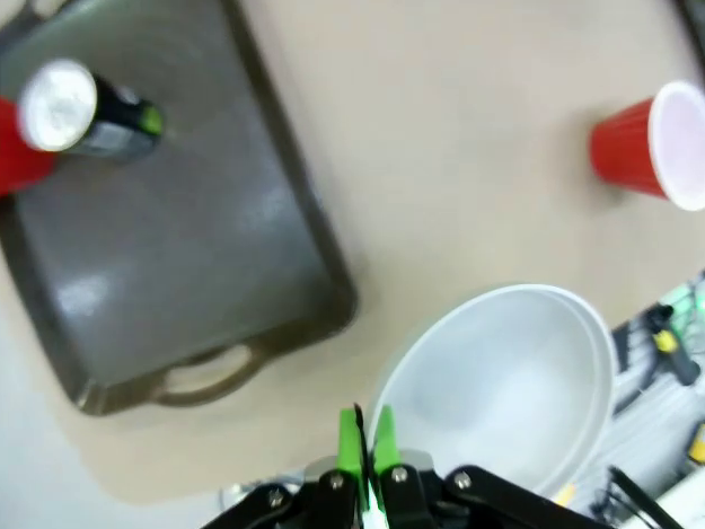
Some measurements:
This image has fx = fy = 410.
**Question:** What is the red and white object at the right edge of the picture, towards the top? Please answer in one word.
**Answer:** Cup

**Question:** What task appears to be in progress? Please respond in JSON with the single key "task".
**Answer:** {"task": "gripping or moving a white bowl"}

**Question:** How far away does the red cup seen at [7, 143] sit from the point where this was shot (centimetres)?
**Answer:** approx. 20.7 cm

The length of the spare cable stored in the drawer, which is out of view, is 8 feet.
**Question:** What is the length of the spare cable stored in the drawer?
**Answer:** 8 feet

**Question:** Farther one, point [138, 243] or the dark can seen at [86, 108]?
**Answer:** point [138, 243]

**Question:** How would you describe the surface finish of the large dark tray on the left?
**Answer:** Smooth, with a slight sheen

